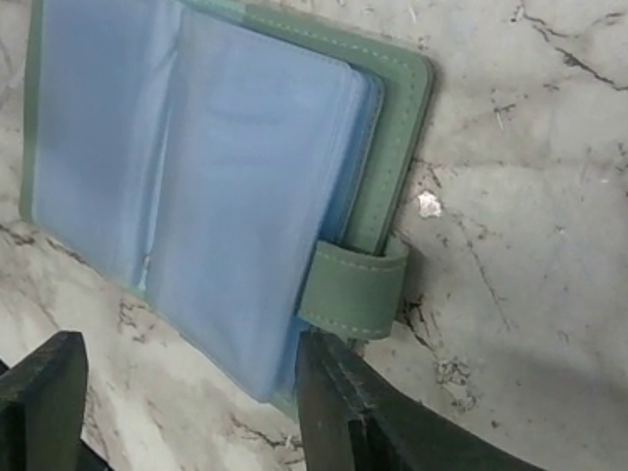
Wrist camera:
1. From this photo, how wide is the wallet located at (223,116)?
9.9 centimeters
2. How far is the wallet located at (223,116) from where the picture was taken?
20.1 centimeters
